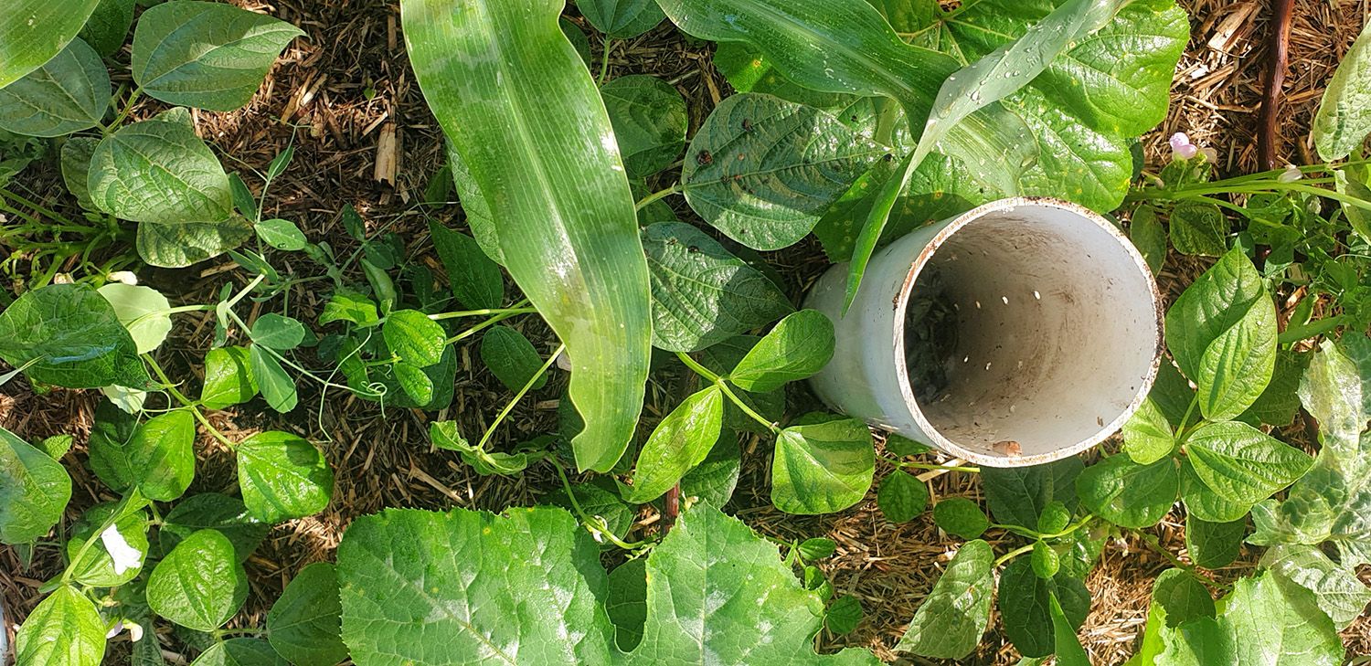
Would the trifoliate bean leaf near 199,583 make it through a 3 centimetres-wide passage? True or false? False
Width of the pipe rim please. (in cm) 11.5
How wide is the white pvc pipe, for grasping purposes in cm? 11.9
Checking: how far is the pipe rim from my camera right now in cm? 50.6
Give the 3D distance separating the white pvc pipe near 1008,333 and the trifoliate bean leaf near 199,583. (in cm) 39.7
